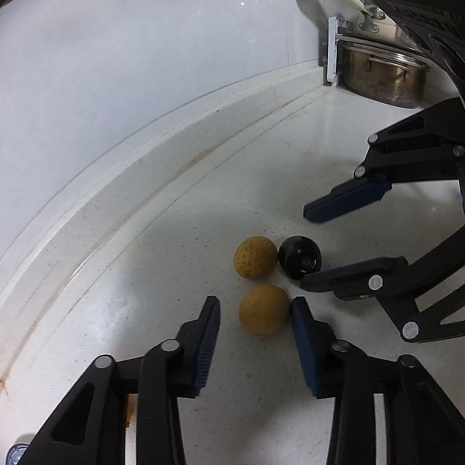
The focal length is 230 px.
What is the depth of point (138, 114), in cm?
16.6
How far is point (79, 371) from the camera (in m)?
0.110
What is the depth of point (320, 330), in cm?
8.7
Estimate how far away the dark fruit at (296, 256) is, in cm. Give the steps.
Real span ≈ 2.6 cm
Endpoints: (280, 265), (318, 246)
Span in pixels = sqrt((318 - 280)^2 + (265 - 246)^2) = 42 px
Distance from the camera = focal length * real span / span in pixels = 230 * 2.6 / 42 = 14.2 cm
